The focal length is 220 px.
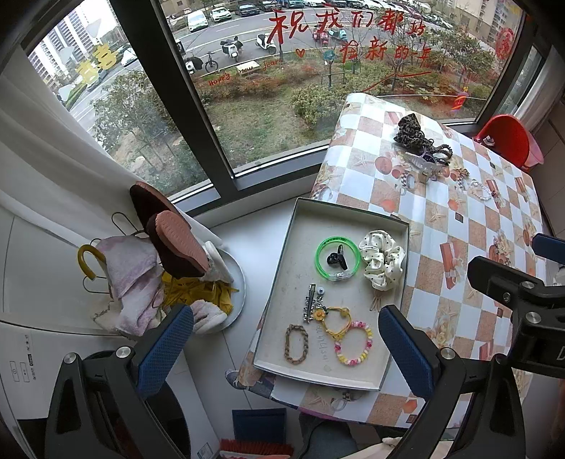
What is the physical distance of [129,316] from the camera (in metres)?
0.374

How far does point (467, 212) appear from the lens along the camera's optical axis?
38.5cm

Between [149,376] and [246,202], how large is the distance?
0.947 meters

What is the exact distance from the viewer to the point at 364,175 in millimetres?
435

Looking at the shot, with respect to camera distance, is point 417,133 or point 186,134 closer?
point 417,133

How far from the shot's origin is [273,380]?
30.8cm

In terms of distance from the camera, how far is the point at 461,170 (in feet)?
1.407

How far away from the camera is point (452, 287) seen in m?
0.331

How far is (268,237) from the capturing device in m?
1.021

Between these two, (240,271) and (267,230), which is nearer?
(240,271)

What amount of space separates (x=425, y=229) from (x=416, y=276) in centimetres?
10.1

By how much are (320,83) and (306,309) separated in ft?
2.240

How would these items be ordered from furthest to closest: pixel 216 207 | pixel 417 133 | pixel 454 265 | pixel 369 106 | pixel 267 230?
pixel 267 230 > pixel 216 207 > pixel 369 106 > pixel 417 133 > pixel 454 265

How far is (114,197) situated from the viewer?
458 millimetres

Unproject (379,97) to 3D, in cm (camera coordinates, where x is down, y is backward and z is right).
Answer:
(-53.8, -71.3, 38.3)

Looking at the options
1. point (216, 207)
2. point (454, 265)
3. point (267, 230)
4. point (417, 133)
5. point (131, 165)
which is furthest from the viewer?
point (267, 230)

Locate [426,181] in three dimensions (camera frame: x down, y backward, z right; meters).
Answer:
(-0.115, -0.419, 0.325)

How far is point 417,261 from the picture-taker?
360 mm

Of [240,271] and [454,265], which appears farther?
[240,271]

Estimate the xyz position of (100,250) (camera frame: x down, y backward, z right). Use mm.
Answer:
(42, -398, -438)

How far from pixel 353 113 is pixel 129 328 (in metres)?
0.754

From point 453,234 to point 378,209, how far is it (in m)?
0.186

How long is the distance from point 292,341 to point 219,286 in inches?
25.00
